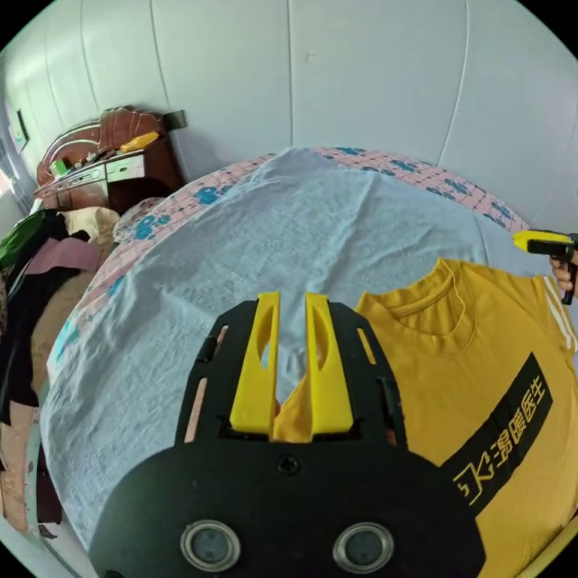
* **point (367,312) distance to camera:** 319 mm.
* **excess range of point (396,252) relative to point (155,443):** 196 mm.
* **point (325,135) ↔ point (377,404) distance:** 1097 mm.
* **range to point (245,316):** 101 mm.
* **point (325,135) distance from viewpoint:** 844 mm.
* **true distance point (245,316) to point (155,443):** 284 mm.
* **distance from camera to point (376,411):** 62 mm.
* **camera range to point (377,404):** 64 mm.
